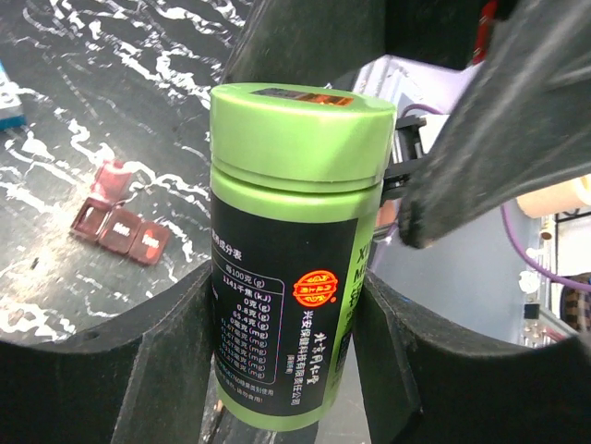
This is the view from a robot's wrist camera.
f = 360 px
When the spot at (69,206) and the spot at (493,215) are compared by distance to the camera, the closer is the spot at (69,206).
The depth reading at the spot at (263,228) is 89 millimeters.
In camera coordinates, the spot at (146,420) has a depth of 70 millimeters.
